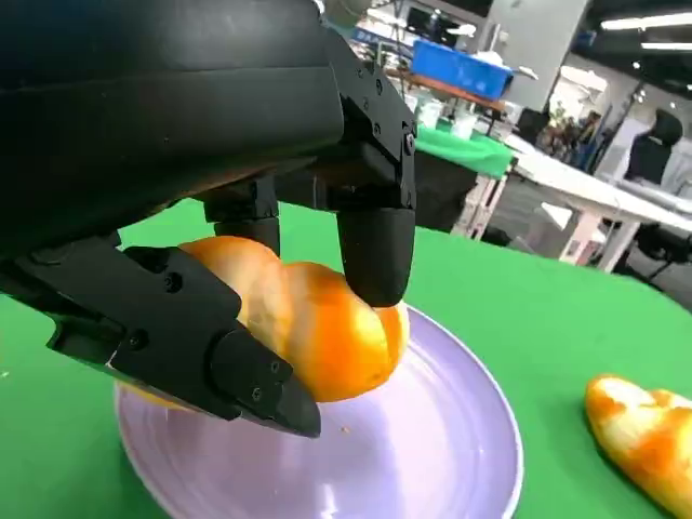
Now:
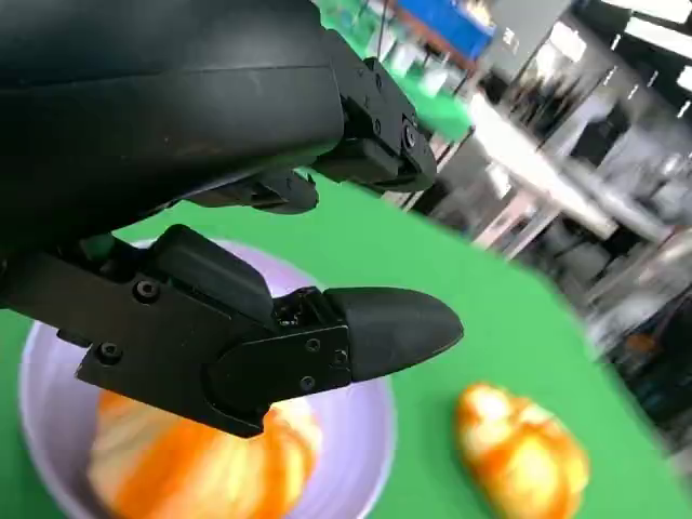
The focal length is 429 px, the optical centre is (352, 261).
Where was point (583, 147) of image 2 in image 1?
[636, 167]
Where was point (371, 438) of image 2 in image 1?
[492, 435]
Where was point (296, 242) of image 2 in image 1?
hidden
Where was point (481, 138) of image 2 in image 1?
[525, 168]
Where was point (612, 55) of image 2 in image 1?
[636, 78]
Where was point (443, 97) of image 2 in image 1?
[477, 140]
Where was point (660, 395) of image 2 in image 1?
out of view
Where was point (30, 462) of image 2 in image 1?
[125, 478]
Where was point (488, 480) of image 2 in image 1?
[657, 474]
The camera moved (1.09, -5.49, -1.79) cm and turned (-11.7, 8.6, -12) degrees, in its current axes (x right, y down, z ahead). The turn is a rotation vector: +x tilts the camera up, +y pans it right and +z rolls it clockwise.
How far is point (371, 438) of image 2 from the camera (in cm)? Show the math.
Match in image 1: (492, 435)
Lens distortion: small
Without the rotation = (492, 435) rotated by (11.7, -8.6, 12) degrees = (391, 353)
Disparity in y = 353 − 438 = -85 px
Pixels from centre = 353 − 261 = 92 px
Depth = (focal length × move down − pixels from centre × move ahead) / disparity = (429 × (-5.49) − 92 × (-1.79)) / (-85) = (-2355.21 − (-164.68)) / (-85) = -2190.53 / (-85) = 25.8 cm
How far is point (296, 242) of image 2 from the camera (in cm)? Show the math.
Match in image 1: hidden, so can't triangulate
Depth by eye ≈ 39.6 cm
